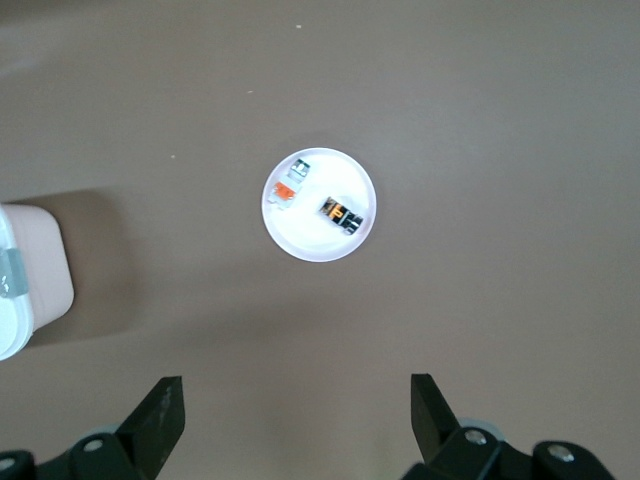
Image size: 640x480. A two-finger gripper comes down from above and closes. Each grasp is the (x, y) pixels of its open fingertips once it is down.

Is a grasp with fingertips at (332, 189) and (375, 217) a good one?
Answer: No

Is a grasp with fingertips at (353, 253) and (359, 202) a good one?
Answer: No

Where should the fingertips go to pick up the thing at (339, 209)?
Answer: [[332, 227], [351, 203]]

